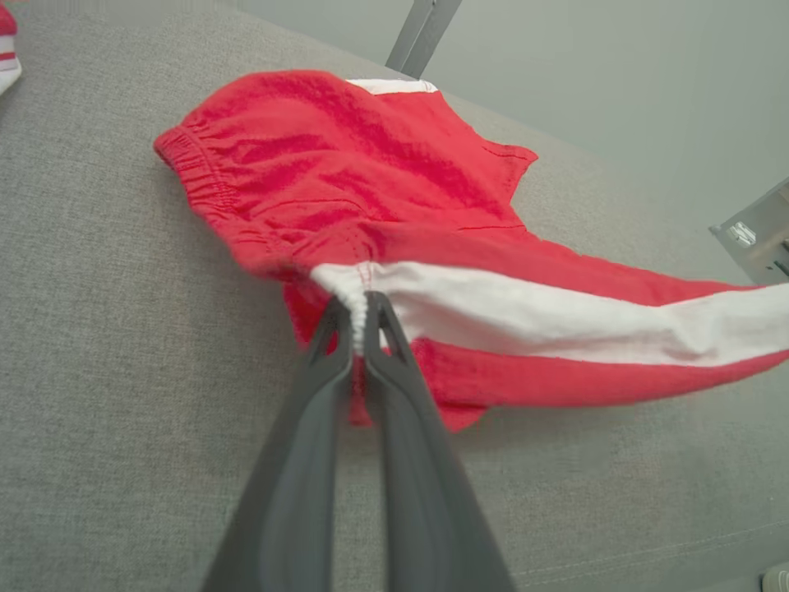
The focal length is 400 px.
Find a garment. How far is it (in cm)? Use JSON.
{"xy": [350, 187], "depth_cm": 23.1}
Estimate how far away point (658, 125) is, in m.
0.88
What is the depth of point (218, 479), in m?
0.16
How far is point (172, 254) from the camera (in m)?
0.19
